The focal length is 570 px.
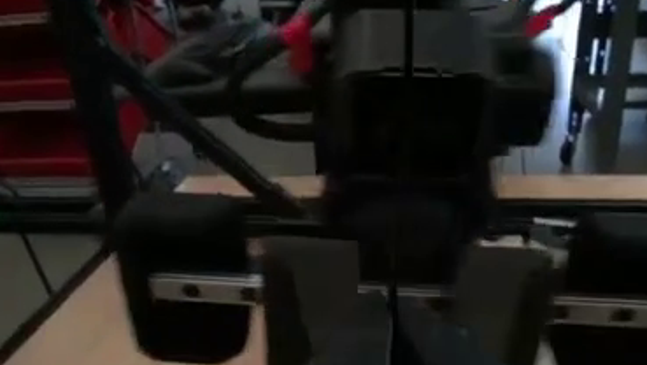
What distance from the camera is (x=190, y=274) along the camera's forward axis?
0.191 meters

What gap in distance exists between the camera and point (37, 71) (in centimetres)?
225.9

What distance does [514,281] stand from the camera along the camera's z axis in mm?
166

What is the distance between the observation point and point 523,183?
28.77 inches

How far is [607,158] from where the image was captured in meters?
2.375

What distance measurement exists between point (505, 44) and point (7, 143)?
2.538 meters

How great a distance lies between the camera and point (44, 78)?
223.5 centimetres

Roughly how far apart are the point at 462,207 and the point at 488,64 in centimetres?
4.8

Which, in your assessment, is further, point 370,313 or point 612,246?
point 612,246

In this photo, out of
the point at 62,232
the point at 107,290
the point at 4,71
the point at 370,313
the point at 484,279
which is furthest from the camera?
the point at 4,71

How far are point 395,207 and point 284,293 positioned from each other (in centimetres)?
4.9

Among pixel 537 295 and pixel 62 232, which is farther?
pixel 62 232

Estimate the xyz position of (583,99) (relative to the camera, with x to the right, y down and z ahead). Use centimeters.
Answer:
(115.2, -36.8, 253.7)

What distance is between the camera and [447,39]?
185 mm

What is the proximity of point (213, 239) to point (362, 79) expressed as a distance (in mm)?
69

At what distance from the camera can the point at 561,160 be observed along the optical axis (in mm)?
2663

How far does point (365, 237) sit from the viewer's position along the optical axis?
0.193 meters

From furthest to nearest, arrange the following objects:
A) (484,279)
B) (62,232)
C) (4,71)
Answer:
(4,71) → (62,232) → (484,279)

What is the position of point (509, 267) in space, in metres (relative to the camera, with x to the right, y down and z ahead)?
(0.055, 0.025, 0.166)

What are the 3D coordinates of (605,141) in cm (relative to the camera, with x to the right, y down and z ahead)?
(116.7, -16.9, 234.9)

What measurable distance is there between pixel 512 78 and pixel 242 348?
0.449 ft

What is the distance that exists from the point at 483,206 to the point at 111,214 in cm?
60.1
